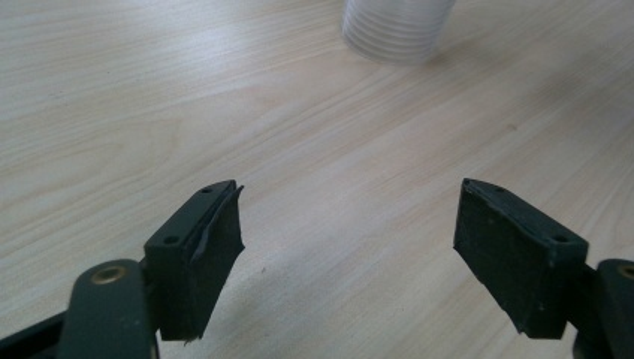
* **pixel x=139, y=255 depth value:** 131 mm.
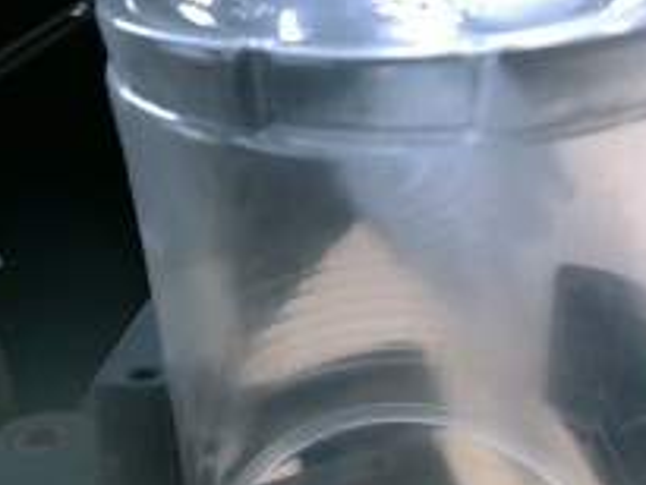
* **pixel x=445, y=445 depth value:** 67 mm.
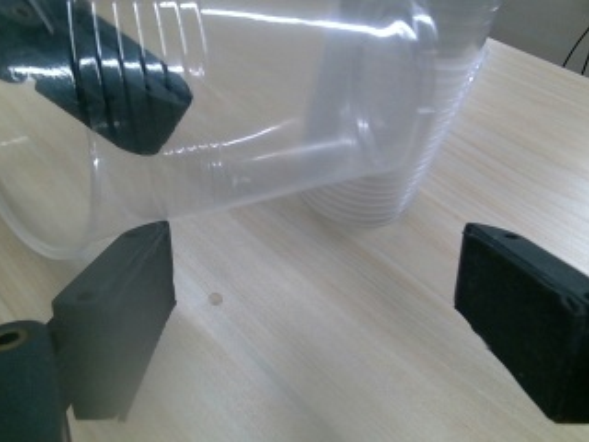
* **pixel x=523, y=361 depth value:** 80 mm.
